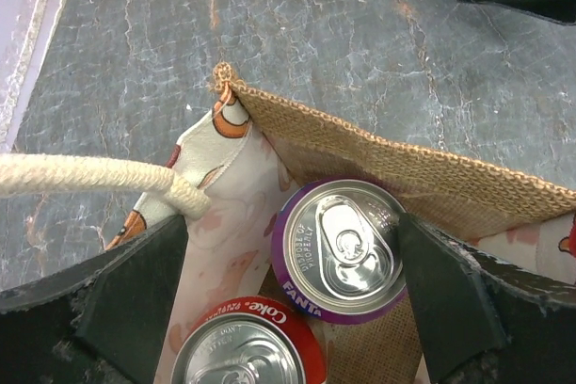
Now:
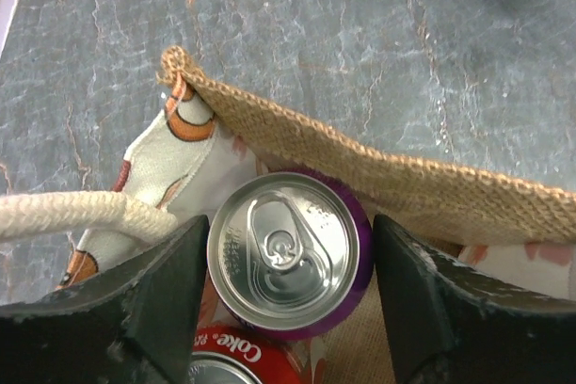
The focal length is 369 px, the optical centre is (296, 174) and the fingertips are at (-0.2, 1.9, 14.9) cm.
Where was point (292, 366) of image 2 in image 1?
[315, 338]
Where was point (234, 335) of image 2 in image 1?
[264, 304]
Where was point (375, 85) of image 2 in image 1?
[380, 101]
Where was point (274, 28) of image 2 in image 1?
[290, 49]
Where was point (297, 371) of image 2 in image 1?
[319, 344]
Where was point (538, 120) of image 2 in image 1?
[526, 134]
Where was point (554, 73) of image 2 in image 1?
[540, 93]
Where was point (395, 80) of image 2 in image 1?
[398, 97]
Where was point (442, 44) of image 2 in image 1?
[440, 66]
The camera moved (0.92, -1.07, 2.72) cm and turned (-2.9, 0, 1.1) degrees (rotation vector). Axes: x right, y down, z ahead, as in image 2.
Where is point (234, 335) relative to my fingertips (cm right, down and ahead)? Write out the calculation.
Same point in image 1: (264, 304)
Lens distortion: small
With the camera's turn undone = (264, 304) rotated by (2.9, 0, -1.1) degrees = (267, 284)
Parallax in y = 284 - 335 = -51 px
Pixels from centre = 284 - 174 = 110 px
Depth = (focal length · move down - pixels from centre · move ahead) / parallax = (369 · (-1.07) - 110 · 2.72) / (-51) = (-394.83 - 299.2) / (-51) = -694.03 / (-51) = 13.6 cm
Right of the camera = (x - centre x) · depth / focal length = (234 - 296) · 13.6 / 369 = -2.3 cm
Down from the camera = (y - centre y) · depth / focal length = (335 - 174) · 13.6 / 369 = 5.9 cm
From the fingertips = (right, down, depth) - fingertips = (-2.3, 5.9, 13.6) - (-0.2, 1.9, 14.9) = (-2.1, 4.0, -1.3) cm
Is that point where the fingertips would close? maybe
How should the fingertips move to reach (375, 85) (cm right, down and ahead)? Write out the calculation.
Same point in image 1: (380, 101)
Lens distortion: small
With the camera's turn undone = (380, 101) rotated by (2.9, 0, -1.1) degrees = (379, 80)
Parallax in y = 80 - 85 = -5 px, too small to triangulate
Depth ≈ 25.7 cm
Right of the camera = (x - centre x) · depth / focal length = (375 - 296) · 25.7 / 369 = 5.5 cm
Down from the camera = (y - centre y) · depth / focal length = (85 - 174) · 25.7 / 369 = -6.2 cm
From the fingertips = (right, down, depth) - fingertips = (5.5, -6.2, 25.7) - (-0.2, 1.9, 14.9) = (5.7, -8.1, 10.8) cm
Is that point where the fingertips would close? no
